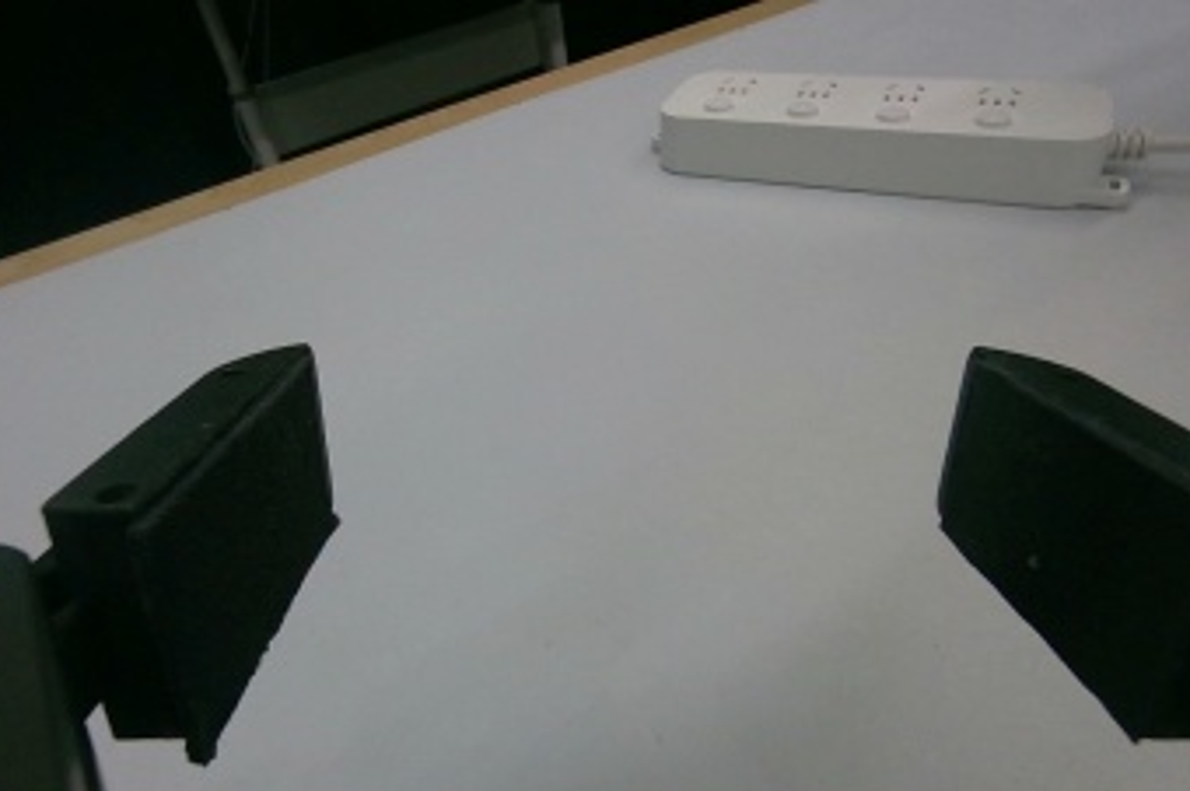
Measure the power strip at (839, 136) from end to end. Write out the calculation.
Real size ≈ 20.0 cm
Edge pixels: (663, 130), (1111, 146)
Apparent size = √((1111 − 663)² + (146 − 130)²) = 448 px
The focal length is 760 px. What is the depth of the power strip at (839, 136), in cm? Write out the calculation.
Depth = focal length × real size ÷ apparent size = 760 × 20.0 ÷ 448 = 33.9 cm
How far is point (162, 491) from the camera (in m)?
0.068
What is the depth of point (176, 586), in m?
0.069
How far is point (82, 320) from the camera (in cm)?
37.9
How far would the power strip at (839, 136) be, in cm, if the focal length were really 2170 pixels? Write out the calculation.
Depth = focal length × real size ÷ apparent size = 2170 × 20.0 ÷ 448 = 96.9 cm
